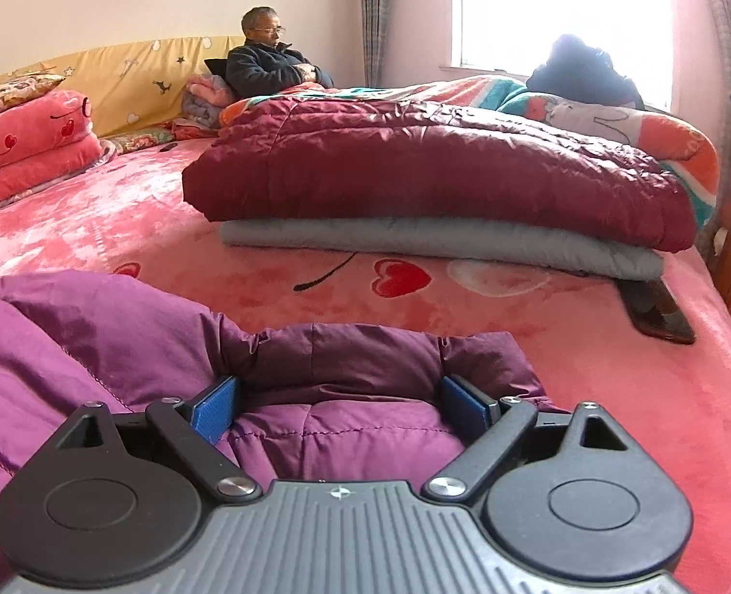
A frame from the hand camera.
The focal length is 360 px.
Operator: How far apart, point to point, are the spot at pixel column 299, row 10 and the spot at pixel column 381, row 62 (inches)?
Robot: around 25.3in
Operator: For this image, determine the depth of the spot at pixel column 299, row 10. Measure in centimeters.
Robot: around 163.3cm
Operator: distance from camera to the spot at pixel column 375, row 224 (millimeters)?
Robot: around 266mm
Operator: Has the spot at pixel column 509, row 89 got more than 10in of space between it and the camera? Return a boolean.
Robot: true
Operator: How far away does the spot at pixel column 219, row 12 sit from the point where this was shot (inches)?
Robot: around 51.4in
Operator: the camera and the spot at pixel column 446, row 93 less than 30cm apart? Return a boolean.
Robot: false
